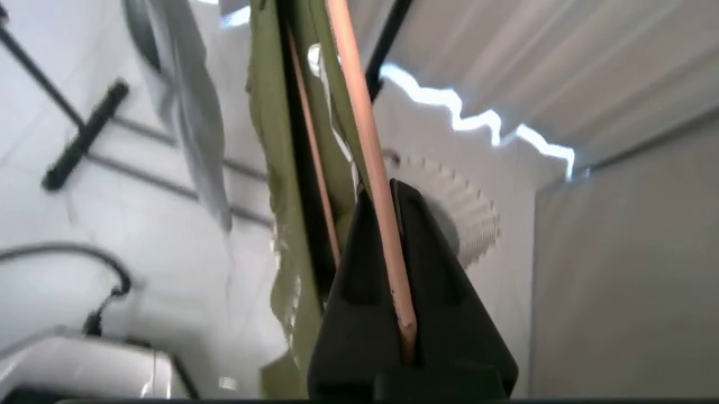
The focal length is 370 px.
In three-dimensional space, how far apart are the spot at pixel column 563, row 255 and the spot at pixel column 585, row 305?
roughly 23 centimeters
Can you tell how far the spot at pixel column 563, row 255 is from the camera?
roughly 134 centimeters
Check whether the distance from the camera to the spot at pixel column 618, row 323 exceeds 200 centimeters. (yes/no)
no
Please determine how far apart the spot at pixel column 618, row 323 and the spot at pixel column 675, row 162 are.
roughly 53 centimeters
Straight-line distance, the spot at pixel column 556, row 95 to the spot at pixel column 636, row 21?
roughly 35 centimeters
